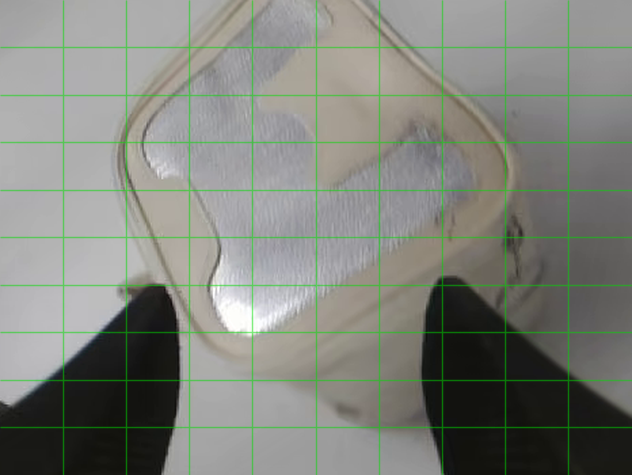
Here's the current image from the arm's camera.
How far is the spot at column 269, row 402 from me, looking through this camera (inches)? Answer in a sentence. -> Along the camera's viewing axis, the spot at column 269, row 402 is 14.2 inches out.
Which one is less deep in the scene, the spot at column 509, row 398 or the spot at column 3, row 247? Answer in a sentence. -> From the camera's viewpoint, the closer of the spot at column 509, row 398 and the spot at column 3, row 247 is the spot at column 509, row 398.
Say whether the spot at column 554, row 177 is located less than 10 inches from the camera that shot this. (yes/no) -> no
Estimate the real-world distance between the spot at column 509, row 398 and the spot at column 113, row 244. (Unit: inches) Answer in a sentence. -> distance from the spot at column 509, row 398 to the spot at column 113, row 244 is roughly 16.1 inches
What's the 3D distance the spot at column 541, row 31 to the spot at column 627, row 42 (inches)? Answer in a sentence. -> In the real scene, the spot at column 541, row 31 and the spot at column 627, row 42 are separated by 2.0 inches, point to point.
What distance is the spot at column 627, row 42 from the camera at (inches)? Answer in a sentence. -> Seen from the camera, the spot at column 627, row 42 lies at a depth of 15.8 inches.
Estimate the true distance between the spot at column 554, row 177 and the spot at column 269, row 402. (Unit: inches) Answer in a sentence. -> The estimated distance from the spot at column 269, row 402 to the spot at column 554, row 177 is 7.9 inches.
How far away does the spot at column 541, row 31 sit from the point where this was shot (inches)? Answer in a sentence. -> From the lens, the spot at column 541, row 31 is about 16.7 inches away.
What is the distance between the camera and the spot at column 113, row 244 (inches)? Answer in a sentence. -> The distance from the camera to the spot at column 113, row 244 is 18.0 inches.
